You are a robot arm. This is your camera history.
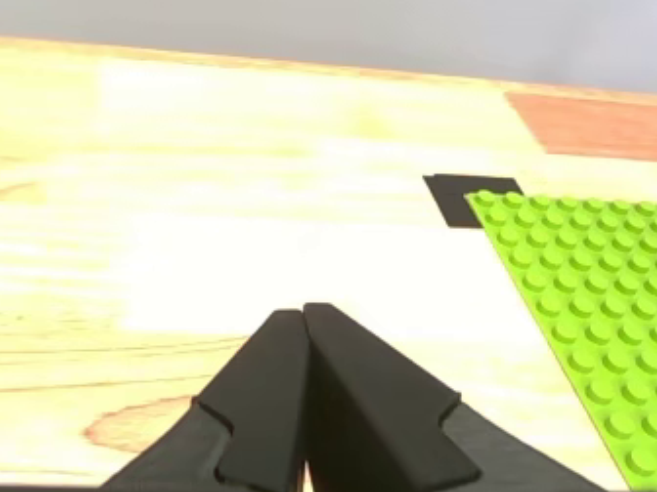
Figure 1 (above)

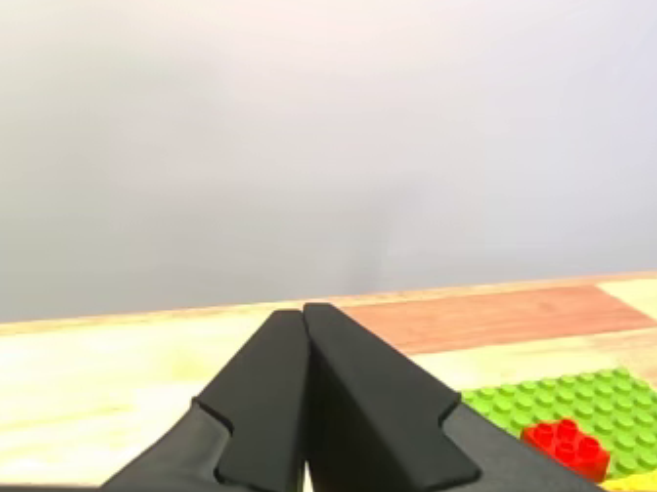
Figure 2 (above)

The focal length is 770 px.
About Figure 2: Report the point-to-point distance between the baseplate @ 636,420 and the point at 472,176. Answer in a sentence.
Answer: It comes to 32 in.
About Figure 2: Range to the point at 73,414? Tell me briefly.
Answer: About 16 in from the camera.
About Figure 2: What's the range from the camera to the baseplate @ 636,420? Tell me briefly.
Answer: 20 in or so.
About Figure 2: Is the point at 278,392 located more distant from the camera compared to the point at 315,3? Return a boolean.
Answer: false
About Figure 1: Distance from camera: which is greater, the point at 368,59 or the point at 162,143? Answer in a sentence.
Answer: The point at 368,59 sits farther back.
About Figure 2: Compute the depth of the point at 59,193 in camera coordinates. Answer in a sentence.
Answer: It's 39 in away.
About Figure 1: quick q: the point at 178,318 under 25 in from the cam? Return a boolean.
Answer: true
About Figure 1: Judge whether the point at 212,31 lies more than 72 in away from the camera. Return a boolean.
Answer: false
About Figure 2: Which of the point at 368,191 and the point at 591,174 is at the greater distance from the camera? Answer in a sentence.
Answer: That would be the point at 591,174.
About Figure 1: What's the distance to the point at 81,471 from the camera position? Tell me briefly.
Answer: Maybe 9 in.
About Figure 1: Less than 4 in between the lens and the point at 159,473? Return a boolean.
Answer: true
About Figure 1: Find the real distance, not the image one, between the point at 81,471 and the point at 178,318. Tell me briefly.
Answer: Around 3 in, point to point.
